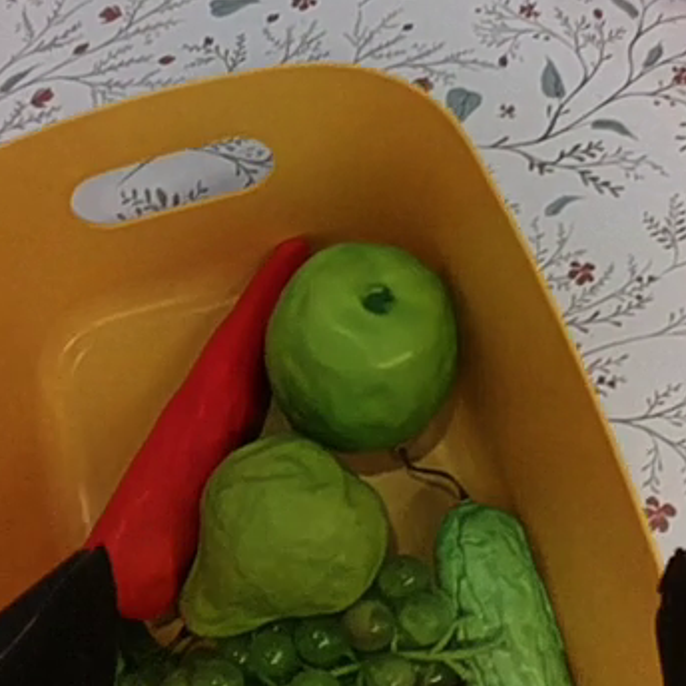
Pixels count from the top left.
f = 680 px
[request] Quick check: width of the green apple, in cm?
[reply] Around 6.9 cm.
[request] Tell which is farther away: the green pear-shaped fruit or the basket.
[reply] The basket.
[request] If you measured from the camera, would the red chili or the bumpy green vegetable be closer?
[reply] The bumpy green vegetable.
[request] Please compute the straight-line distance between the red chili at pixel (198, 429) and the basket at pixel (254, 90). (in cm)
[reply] Around 12.8 cm.
